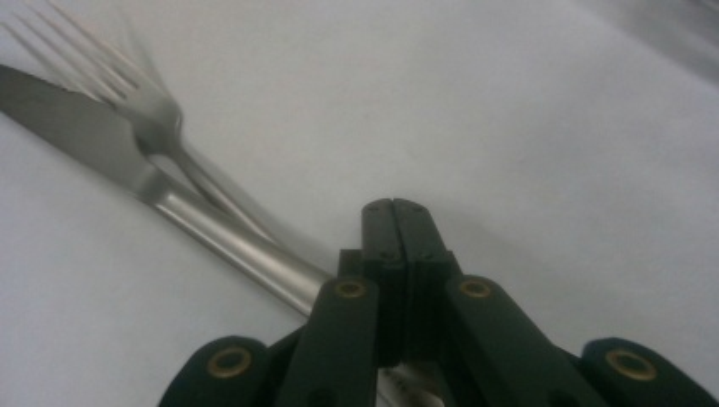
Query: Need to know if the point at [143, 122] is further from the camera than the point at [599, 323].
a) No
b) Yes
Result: b
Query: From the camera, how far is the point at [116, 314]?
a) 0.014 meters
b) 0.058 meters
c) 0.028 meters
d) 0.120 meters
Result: d
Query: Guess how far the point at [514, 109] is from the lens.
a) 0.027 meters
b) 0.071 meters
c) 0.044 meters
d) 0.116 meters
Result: d
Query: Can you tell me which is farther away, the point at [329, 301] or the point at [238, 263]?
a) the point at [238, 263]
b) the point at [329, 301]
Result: a
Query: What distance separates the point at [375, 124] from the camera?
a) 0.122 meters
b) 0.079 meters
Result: a
